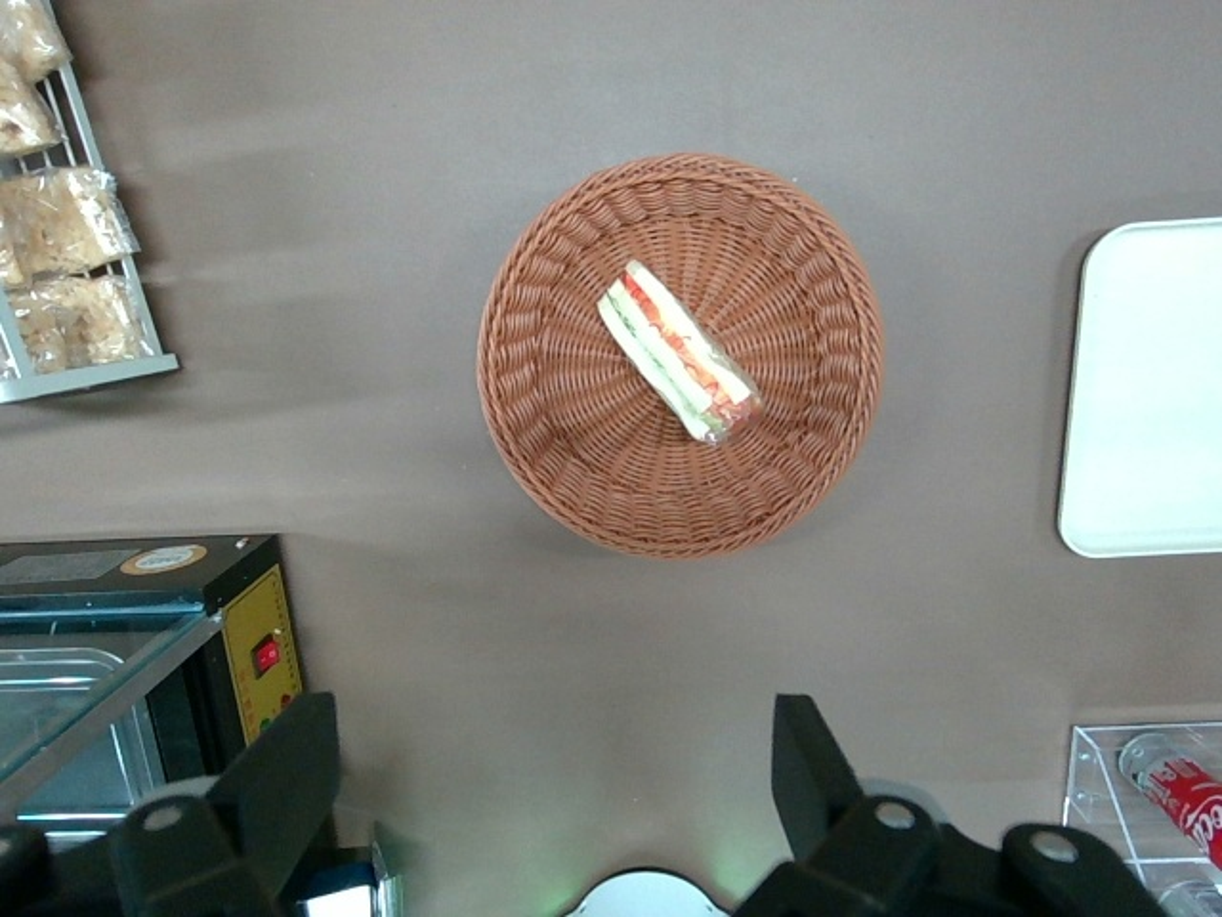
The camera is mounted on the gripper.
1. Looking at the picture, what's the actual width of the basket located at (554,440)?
29.1 cm.
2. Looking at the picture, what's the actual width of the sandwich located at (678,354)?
4.9 cm.
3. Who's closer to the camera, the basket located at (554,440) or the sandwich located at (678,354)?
The sandwich.
